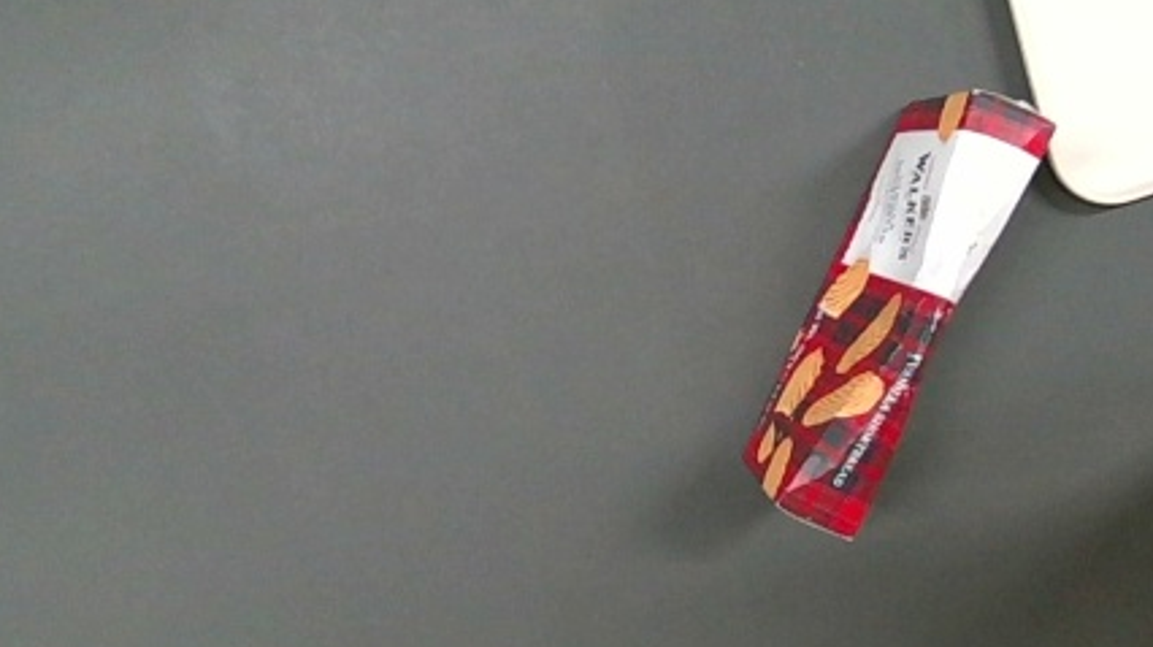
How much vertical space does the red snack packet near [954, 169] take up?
The red snack packet near [954, 169] stands 4.3 inches high.

